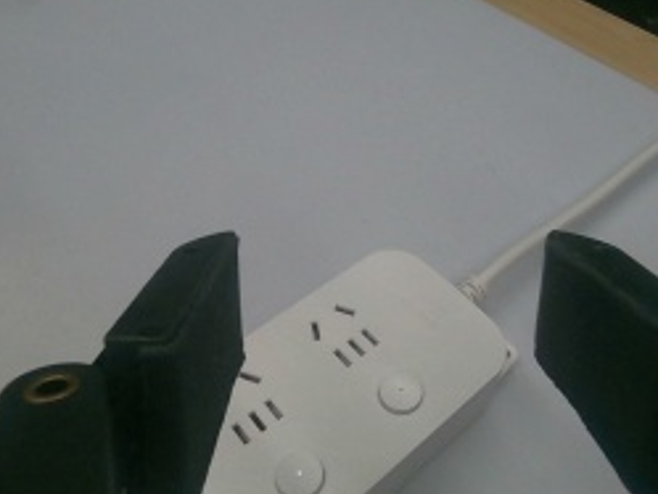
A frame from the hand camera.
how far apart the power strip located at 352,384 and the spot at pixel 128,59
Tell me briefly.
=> 27.8 centimeters or so.
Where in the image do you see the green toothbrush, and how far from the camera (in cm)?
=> I don't see the green toothbrush anywhere in the frame.
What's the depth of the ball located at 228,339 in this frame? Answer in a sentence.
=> I can't spot any ball.
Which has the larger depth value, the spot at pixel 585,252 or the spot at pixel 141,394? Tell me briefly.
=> the spot at pixel 585,252
